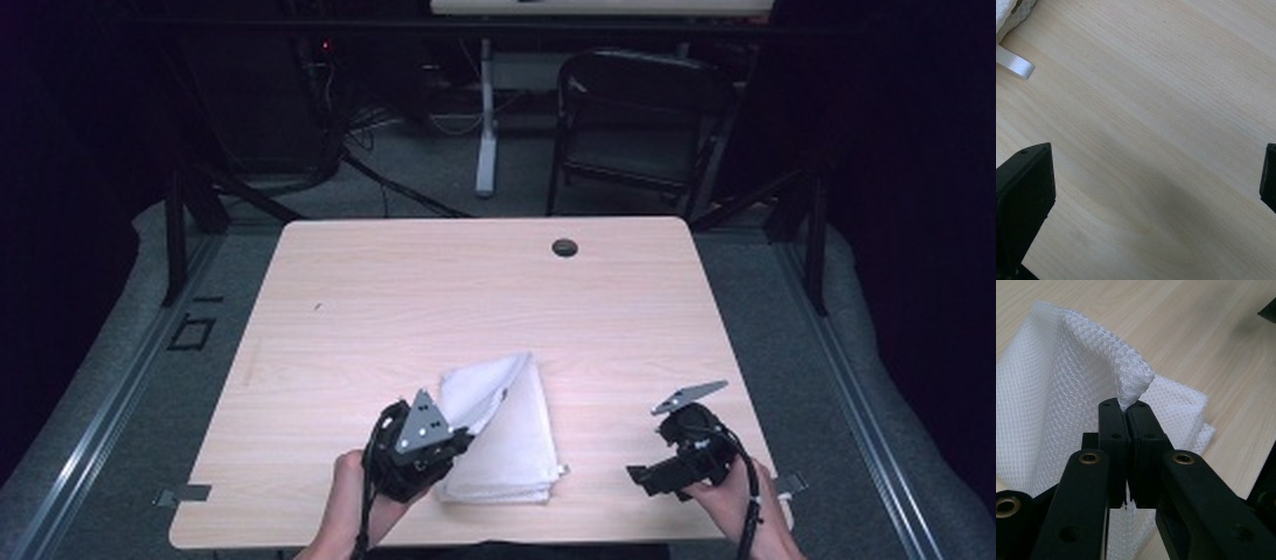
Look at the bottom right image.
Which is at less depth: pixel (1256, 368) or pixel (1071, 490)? pixel (1071, 490)
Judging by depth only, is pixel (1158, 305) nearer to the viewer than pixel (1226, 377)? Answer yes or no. no
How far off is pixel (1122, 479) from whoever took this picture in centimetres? 8.6 centimeters
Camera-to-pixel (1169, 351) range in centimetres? 30.0 centimeters
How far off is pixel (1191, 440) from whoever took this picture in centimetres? 22.6 centimeters
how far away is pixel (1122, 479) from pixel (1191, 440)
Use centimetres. 14.9 centimeters
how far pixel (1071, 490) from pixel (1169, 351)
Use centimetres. 26.2 centimeters
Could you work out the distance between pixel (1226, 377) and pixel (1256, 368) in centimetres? 3.8 centimeters
